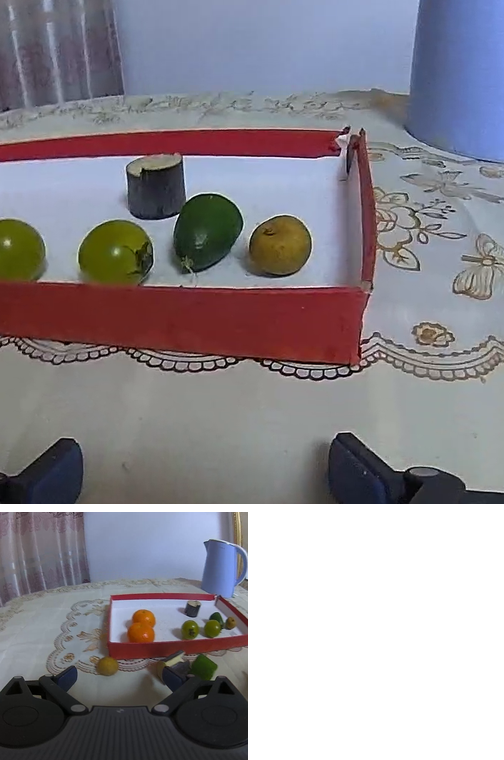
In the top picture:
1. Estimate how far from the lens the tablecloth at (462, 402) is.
7.0 in
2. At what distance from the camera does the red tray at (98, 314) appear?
7.9 in
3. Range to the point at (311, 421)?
6.9 in
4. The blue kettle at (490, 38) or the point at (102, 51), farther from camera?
the point at (102, 51)
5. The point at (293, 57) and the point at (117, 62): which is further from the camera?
the point at (117, 62)
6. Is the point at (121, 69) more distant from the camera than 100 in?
nope
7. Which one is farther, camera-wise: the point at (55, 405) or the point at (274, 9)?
the point at (274, 9)
